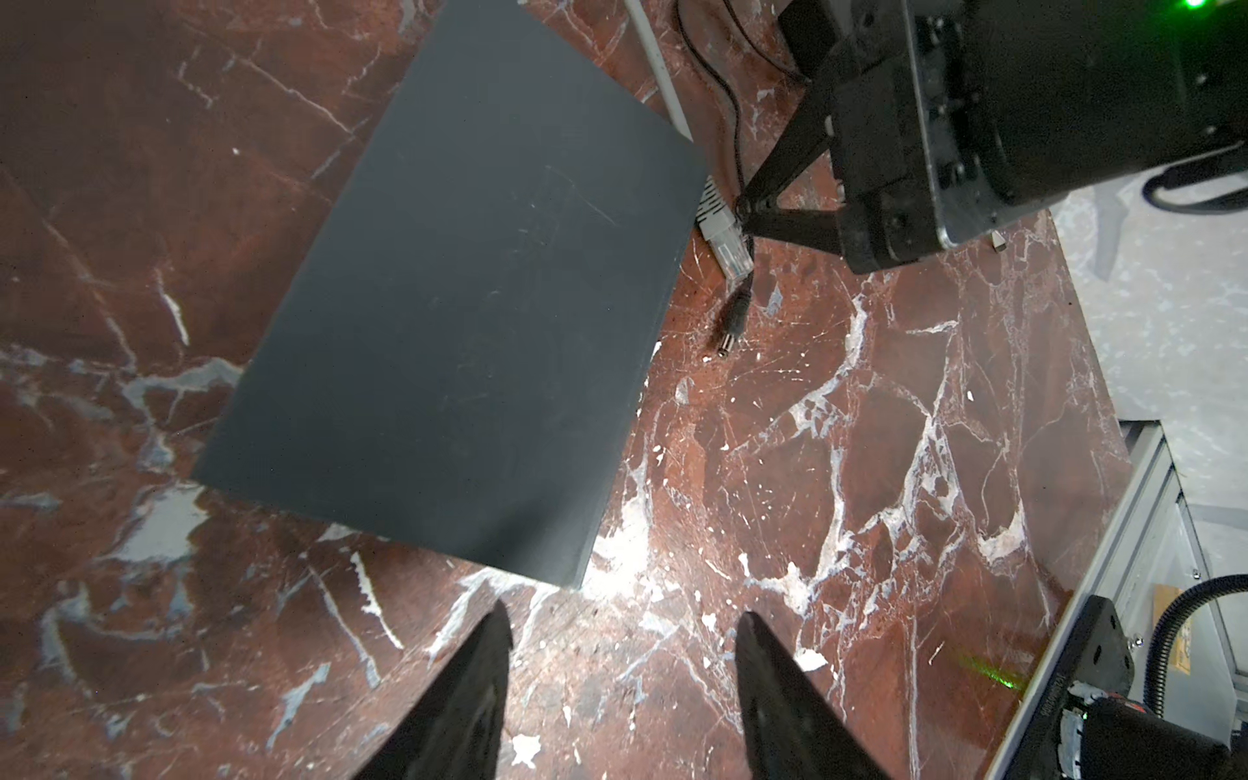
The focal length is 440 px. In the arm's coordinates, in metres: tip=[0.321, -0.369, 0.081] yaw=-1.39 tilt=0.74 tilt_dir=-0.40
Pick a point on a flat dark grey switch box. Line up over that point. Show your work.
Flat dark grey switch box: at (459, 303)
Going straight down, the gripper lands at: (552, 587)
Gap right in the picture ≈ -0.030 m
Gap up in the picture ≈ 0.079 m
Picture right, in the arm's axes = (cos(yaw), sin(yaw)) = (cos(-1.39), sin(-1.39)) = (0.180, -0.984)
Picture up, in the arm's axes = (-sin(yaw), cos(yaw)) = (0.984, 0.180)
Move = gap right × picture right + gap up × picture up = -0.030 × (0.180, -0.984) + 0.079 × (0.984, 0.180) = (0.072, 0.044) m
Goal = tip + move = (0.321, -0.369) + (0.072, 0.044) = (0.393, -0.325) m
Distance to move = √(0.072² + 0.044²) = 0.084 m
Lined up before the move (within 0.02 m)? 0.084 ≥ 0.02, so no
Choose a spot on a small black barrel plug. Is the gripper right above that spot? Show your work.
Small black barrel plug: at (733, 324)
Going straight down, the gripper lands at: (552, 587)
Gap right in the picture ≈ 0.093 m
Gap up in the picture ≈ 0.093 m
Picture right, in the arm's axes = (cos(yaw), sin(yaw)) = (cos(-1.39), sin(-1.39)) = (0.180, -0.984)
Picture up, in the arm's axes = (-sin(yaw), cos(yaw)) = (0.984, 0.180)
Move = gap right × picture right + gap up × picture up = 0.093 × (0.180, -0.984) + 0.093 × (0.984, 0.180) = (0.108, -0.075) m
Goal = tip + move = (0.321, -0.369) + (0.108, -0.075) = (0.429, -0.444) m
Distance to move = √(0.108² + (-0.075)²) = 0.131 m
Lined up (within 0.02 m)? 0.131 ≥ 0.02, so no
